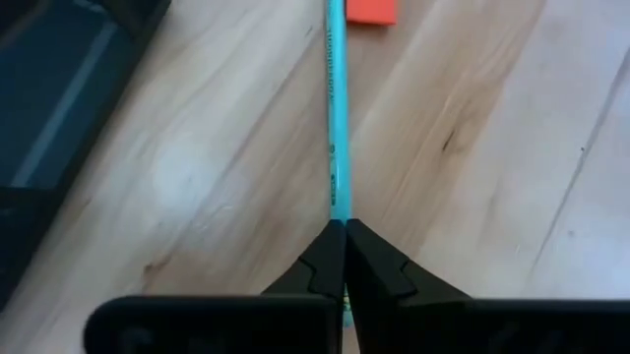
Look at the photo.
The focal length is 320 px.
**Question:** Check whether the distance from the camera to the teal pen at [333, 108] is below 0.2 m. Answer yes or no.
**Answer:** Yes.

**Question:** How far away does the spot at pixel [173, 88] sit from the point where this was shot? Tell me briefly.
**Answer:** Looks like 0.110 m.

**Question:** Where along the depth axis is the spot at pixel [483, 23], counting from the camera? Answer in a sentence.
**Answer:** It's 0.128 m away.

